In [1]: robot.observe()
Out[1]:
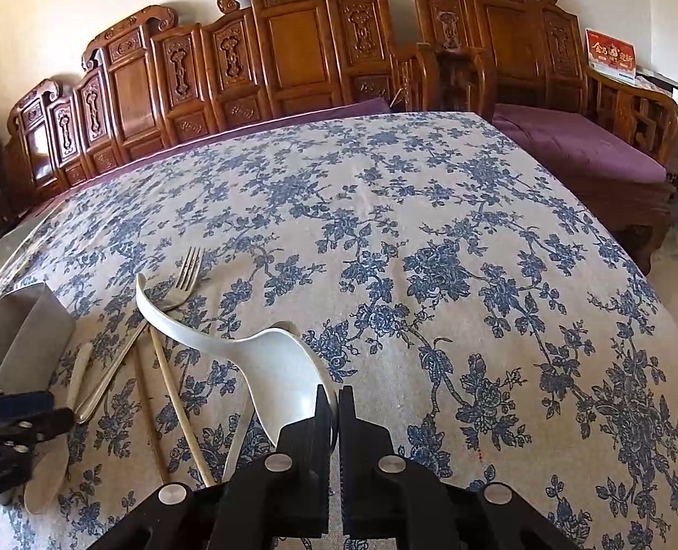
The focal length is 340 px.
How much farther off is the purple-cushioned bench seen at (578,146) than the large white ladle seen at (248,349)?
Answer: 506 mm
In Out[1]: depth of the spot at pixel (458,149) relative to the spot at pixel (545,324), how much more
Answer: 232 mm
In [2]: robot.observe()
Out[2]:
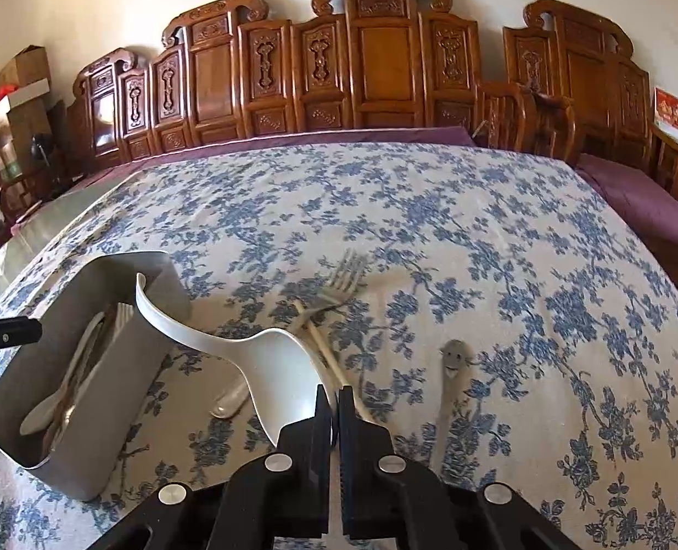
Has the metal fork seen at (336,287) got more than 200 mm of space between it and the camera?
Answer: yes
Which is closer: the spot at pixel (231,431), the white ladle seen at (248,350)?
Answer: the white ladle seen at (248,350)
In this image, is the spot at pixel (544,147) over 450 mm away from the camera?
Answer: yes
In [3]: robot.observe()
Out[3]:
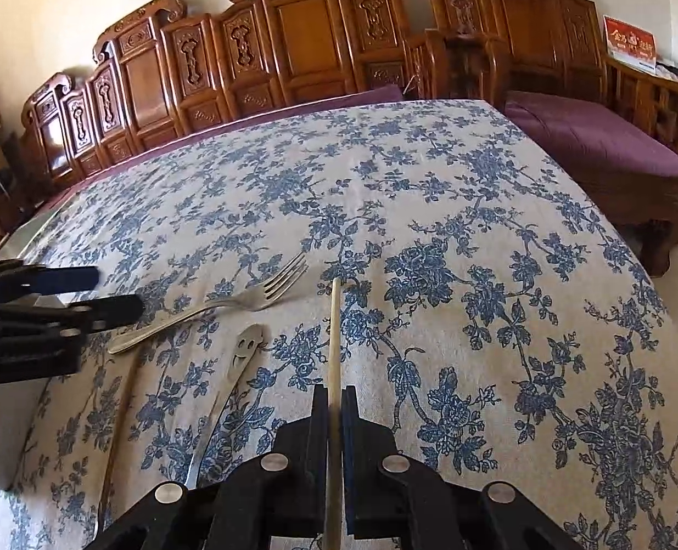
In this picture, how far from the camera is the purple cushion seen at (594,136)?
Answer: 586 mm
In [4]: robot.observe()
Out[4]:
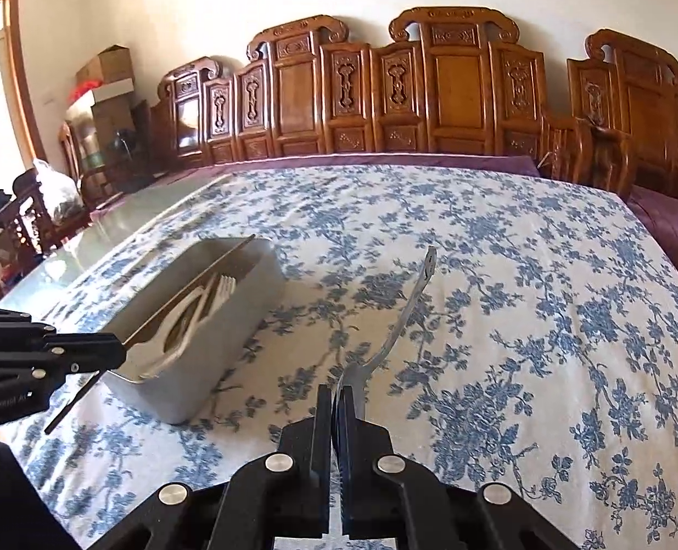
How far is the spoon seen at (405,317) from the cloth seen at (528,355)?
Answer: 116 mm
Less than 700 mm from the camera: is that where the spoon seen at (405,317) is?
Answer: yes
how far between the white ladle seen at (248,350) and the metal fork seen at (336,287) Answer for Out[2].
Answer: 147 mm
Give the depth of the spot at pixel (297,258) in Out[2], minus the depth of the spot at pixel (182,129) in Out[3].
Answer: -876 mm
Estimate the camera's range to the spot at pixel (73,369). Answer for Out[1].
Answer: 212 mm
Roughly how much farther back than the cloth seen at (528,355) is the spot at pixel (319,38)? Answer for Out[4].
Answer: 991 mm
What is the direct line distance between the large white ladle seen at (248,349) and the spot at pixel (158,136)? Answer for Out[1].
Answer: 1399 mm
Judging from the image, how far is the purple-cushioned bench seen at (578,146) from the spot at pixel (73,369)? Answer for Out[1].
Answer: 1023 mm
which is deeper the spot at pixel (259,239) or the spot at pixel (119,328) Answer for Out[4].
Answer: the spot at pixel (259,239)
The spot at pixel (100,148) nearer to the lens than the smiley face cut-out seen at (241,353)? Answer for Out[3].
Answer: no
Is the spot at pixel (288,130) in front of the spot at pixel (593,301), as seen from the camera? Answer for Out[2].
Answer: no
